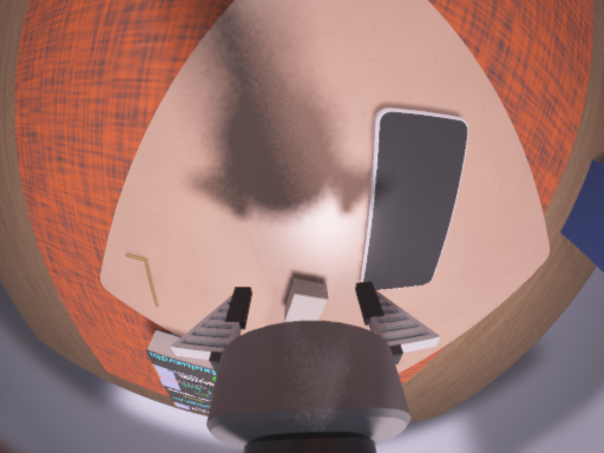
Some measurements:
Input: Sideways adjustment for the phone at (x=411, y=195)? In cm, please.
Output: Right: 7.8 cm
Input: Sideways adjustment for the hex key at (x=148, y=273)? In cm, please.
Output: Left: 15.1 cm
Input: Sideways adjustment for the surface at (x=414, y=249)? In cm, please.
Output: Right: 9.2 cm
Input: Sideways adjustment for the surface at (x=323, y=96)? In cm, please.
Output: Right: 1.3 cm
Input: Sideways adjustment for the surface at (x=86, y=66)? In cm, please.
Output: Left: 17.3 cm
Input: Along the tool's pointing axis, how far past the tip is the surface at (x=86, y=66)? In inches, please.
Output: About 1.9 in
